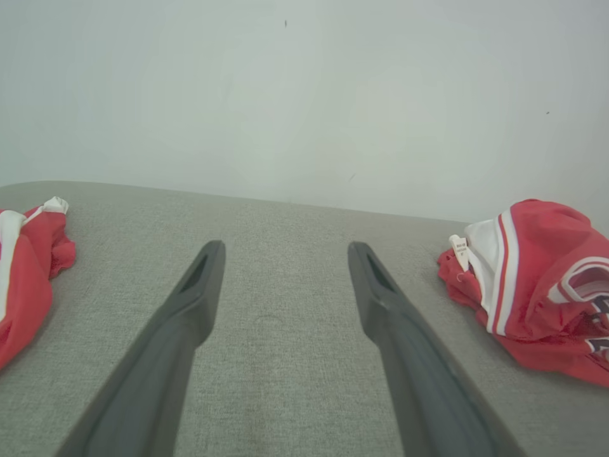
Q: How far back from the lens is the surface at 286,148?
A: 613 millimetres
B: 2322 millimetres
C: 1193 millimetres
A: A: 613 millimetres
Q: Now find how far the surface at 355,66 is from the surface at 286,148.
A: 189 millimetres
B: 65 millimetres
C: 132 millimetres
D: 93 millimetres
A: A: 189 millimetres
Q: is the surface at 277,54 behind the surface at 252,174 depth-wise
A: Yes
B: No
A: B: No
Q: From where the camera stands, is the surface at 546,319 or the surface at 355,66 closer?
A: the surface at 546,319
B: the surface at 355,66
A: A: the surface at 546,319
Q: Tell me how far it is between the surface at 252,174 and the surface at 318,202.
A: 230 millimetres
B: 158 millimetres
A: B: 158 millimetres
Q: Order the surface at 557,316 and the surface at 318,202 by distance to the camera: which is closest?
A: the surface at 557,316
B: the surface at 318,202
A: A: the surface at 557,316
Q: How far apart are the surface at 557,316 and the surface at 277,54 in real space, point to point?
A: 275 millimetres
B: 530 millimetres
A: B: 530 millimetres
